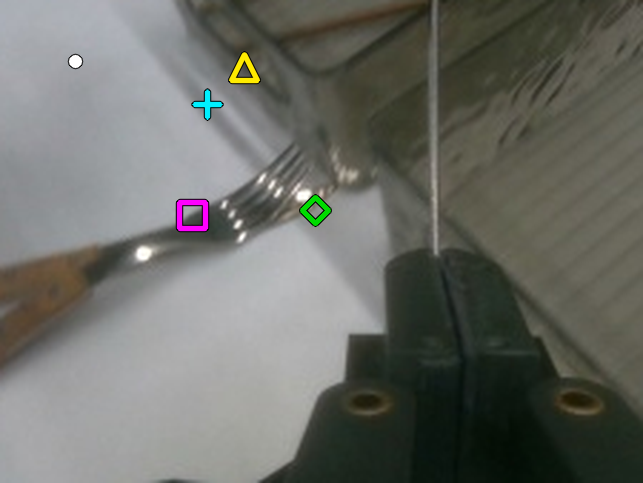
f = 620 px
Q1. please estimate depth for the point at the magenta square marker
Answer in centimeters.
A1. Roughly 28.1 centimetres.

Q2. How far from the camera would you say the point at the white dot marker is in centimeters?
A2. Depth: 34.7 centimetres.

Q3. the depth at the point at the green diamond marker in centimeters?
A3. Roughly 27.8 centimetres from the viewpoint.

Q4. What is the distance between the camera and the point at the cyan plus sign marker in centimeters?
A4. It's about 31.8 centimetres away.

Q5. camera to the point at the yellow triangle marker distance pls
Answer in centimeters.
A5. Maybe 28.4 centimetres.

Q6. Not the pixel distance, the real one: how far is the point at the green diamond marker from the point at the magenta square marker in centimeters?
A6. About 5.4 centimetres apart.

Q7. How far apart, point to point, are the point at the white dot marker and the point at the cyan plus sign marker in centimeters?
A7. That's roughly 8.4 centimetres.

